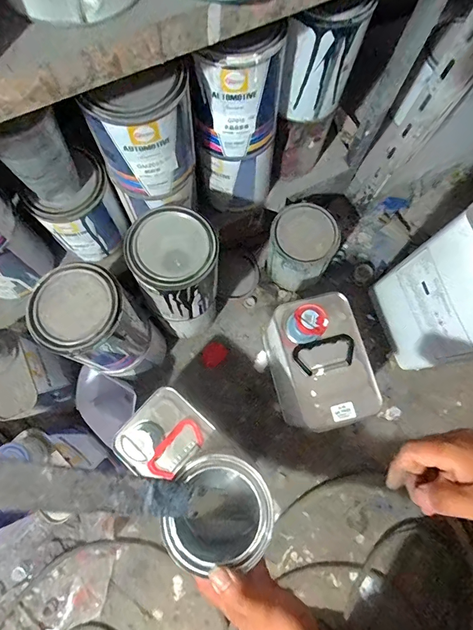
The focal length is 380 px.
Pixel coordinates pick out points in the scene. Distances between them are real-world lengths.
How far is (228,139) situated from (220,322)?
327 mm

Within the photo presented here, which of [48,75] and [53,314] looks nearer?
[48,75]

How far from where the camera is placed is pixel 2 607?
585 mm

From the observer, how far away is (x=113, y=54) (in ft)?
0.908

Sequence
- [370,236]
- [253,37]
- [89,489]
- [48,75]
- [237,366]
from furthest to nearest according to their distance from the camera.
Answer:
[370,236]
[237,366]
[253,37]
[89,489]
[48,75]

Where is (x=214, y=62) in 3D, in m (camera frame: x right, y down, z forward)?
(-0.021, -0.242, 0.367)

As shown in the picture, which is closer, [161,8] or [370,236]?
[161,8]

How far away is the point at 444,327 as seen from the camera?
1.658 feet

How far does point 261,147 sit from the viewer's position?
0.490 meters

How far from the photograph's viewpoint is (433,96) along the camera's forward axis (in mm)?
473

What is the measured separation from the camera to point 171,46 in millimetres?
290

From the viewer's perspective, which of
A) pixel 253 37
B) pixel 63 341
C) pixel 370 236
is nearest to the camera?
pixel 253 37

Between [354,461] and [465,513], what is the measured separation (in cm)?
35.7

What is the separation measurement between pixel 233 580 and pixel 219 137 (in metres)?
0.462

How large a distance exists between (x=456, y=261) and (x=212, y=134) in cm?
32.3

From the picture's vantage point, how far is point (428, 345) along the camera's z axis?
1.852 feet

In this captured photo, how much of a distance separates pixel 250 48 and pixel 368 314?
0.487 m

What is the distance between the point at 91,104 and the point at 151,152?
69 millimetres

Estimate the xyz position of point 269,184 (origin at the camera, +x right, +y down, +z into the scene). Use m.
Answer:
(0.052, -0.204, 0.602)

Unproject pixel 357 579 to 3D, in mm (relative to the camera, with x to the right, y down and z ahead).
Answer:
(190, 415, 603)

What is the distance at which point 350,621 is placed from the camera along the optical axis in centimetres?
59.2

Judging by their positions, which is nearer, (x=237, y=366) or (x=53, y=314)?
(x=53, y=314)

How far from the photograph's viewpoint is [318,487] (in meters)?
0.636
